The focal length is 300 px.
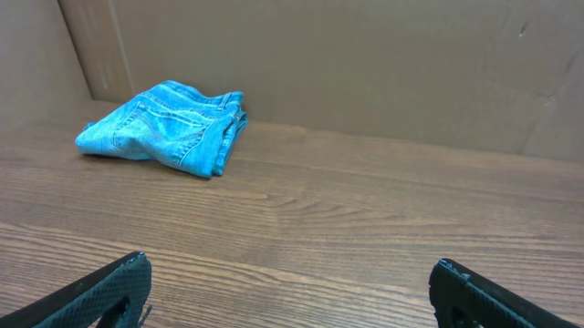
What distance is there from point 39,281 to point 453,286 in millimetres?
339

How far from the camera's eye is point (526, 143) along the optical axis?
22.26 inches

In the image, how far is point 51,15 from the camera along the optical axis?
0.56 metres

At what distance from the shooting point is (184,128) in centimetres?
47.1

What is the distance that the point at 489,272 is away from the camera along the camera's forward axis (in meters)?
0.31

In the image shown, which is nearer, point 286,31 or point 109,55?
point 286,31

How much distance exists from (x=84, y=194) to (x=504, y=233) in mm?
537

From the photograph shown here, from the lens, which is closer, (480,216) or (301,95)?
(480,216)

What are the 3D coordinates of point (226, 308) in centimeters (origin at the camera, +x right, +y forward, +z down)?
(-5.8, 25.8, 12.6)

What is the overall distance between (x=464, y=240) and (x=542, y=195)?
209 mm

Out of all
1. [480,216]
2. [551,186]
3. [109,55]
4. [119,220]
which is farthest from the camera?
[109,55]

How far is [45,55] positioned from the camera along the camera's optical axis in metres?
0.56

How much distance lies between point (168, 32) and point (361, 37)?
0.36 m

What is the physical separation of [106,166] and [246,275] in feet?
0.96

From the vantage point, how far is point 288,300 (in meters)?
0.27

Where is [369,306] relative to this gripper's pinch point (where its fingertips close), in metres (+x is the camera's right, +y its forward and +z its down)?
(0.071, 0.175, 0.096)

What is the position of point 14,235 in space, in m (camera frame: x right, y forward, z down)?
(-0.295, 0.311, 0.075)

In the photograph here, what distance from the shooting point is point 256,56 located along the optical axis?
0.56 meters

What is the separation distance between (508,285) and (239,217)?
0.30 metres

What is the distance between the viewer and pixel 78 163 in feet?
1.44

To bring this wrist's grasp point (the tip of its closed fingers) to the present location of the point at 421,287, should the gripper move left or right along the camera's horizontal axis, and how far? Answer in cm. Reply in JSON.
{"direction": "right", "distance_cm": 12.8}

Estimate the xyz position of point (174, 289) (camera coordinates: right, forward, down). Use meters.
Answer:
(-0.109, 0.271, 0.114)

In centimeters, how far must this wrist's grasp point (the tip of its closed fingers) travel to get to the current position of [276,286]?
20.4

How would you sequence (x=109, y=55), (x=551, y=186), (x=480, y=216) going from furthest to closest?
(x=109, y=55) → (x=551, y=186) → (x=480, y=216)

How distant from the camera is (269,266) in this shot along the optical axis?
0.30 m

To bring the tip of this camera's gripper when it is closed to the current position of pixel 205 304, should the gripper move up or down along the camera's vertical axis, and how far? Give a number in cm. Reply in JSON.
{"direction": "down", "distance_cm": 9.0}

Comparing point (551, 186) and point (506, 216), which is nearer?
point (506, 216)
